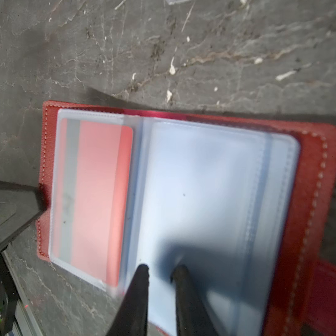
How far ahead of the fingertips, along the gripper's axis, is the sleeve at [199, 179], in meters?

0.011 m.

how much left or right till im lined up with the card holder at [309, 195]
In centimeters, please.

5.0 cm to the right.

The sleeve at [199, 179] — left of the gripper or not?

No.

